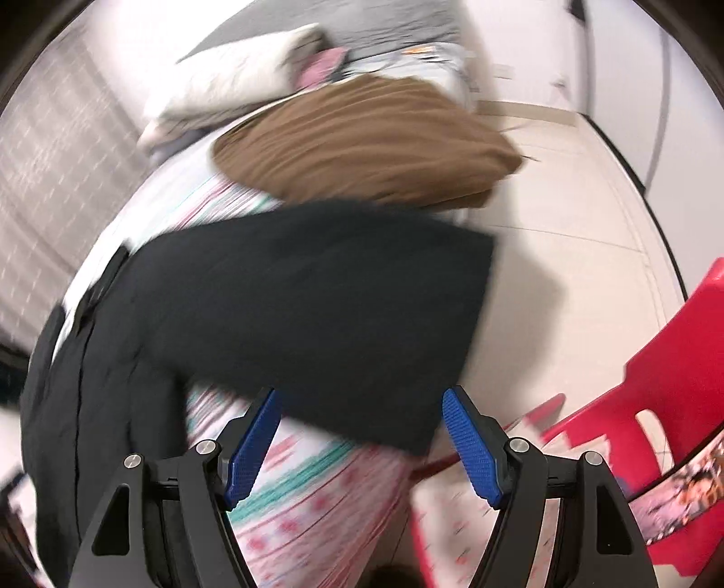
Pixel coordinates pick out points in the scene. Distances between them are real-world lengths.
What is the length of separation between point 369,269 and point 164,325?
21.1cm

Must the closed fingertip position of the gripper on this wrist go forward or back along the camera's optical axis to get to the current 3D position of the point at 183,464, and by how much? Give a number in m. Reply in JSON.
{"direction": "back", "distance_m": 0.071}

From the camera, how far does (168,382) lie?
0.674ft

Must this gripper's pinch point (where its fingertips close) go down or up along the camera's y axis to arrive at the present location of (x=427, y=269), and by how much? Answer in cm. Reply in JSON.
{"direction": "up", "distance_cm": 7.1}

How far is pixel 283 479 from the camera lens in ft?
0.52

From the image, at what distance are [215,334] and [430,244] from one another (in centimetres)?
19.1

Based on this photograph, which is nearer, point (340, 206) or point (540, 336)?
point (340, 206)

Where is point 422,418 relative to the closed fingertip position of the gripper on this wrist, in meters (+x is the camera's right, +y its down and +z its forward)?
(0.038, 0.029, 0.041)

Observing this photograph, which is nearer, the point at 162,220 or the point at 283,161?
the point at 283,161

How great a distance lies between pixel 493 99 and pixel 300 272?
5.124ft

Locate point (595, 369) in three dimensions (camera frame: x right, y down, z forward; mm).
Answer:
(536, 121, 471)

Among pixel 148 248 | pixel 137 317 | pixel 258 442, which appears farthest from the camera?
pixel 148 248

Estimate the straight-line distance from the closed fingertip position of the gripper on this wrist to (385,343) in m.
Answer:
0.06

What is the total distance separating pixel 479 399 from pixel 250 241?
1.717 ft

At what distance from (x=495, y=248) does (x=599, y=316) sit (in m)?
0.59

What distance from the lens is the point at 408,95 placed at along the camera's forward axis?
31.5 centimetres

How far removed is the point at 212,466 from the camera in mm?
63

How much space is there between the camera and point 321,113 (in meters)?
0.35

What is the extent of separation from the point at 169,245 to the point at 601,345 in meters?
0.86

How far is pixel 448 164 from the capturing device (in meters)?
0.25

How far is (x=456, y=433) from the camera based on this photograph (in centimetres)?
9.1

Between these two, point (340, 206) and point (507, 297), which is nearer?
point (340, 206)

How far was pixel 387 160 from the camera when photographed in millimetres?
250

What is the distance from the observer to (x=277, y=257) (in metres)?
0.23

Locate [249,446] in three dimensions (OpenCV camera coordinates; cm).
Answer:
(-3.4, 3.9, 7.3)

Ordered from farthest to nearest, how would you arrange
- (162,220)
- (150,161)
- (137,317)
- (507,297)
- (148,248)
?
(150,161)
(507,297)
(162,220)
(148,248)
(137,317)

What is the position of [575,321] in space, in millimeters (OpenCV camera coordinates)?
(519, 10, 539)
